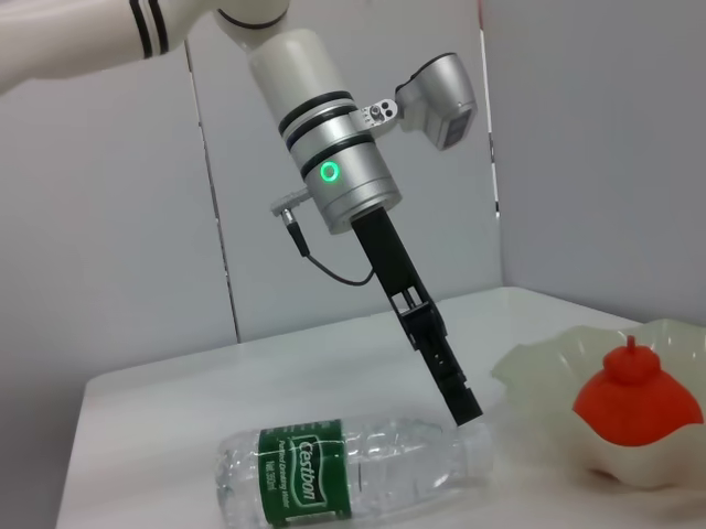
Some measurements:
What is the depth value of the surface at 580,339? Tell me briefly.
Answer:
The depth at the surface at 580,339 is 56 cm.
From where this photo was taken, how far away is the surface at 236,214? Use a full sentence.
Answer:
Along the camera's viewing axis, the surface at 236,214 is 85 cm out.
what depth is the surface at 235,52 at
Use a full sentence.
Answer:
As far as I can tell, the surface at 235,52 is 81 cm from the camera.
